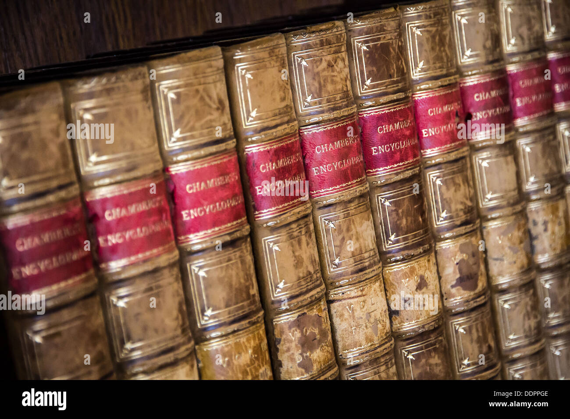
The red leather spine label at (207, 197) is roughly 4.6 cm across.
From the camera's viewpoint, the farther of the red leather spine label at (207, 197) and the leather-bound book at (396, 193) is the leather-bound book.
